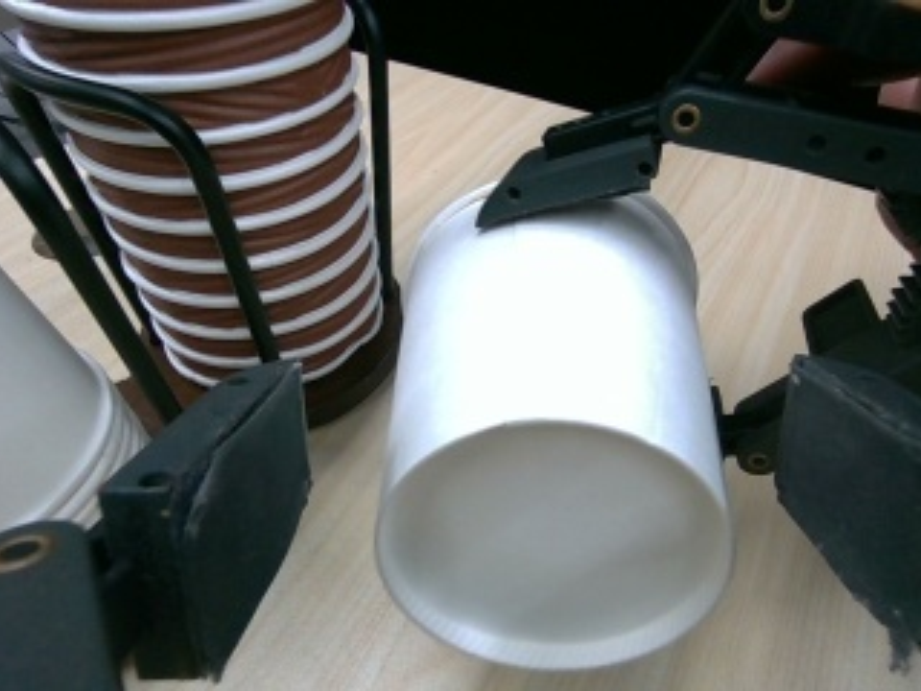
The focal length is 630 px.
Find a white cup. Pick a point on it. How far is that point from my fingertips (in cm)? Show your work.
Where the fingertips would meet: at (547, 388), depth ≈ 11.4 cm
White cup: at (554, 462), depth ≈ 7.9 cm
Forward = object depth - fingertip depth = 7.9 - 11.4 = -3.5 cm
Right of the fingertips ≈ -0.2 cm
Down from the fingertips ≈ 0.7 cm
Distance = √(forward² + right² + down²) = √((-3.5)² + (-0.2)² + 0.7²) = 3.6 cm
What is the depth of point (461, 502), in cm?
8.3
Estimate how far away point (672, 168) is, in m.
0.366
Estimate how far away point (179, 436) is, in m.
0.087
